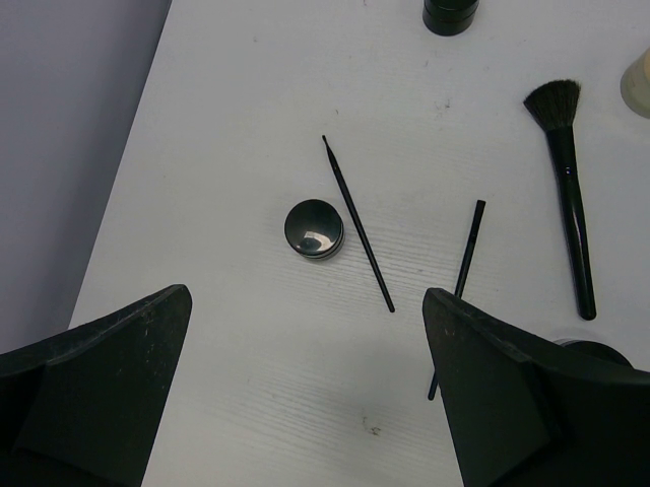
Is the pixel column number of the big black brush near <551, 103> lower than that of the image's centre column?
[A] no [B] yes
A
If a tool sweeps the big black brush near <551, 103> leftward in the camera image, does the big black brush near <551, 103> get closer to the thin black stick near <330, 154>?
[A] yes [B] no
A
